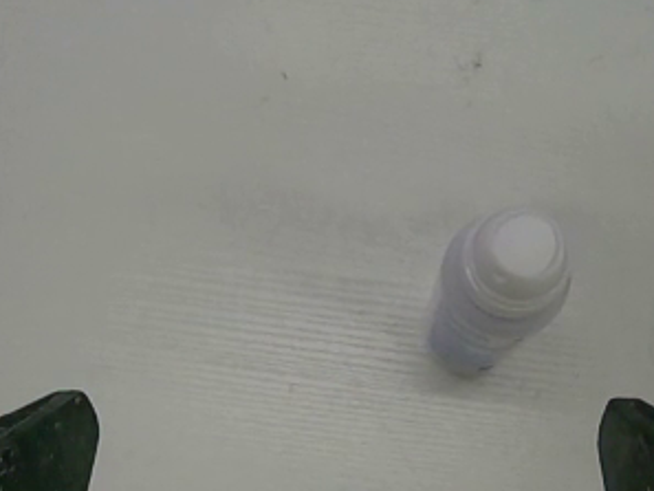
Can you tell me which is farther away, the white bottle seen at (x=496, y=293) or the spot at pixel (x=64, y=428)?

The white bottle seen at (x=496, y=293).

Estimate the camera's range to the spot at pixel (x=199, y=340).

40.1 centimetres.

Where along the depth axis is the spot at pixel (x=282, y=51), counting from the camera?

43.8 centimetres.

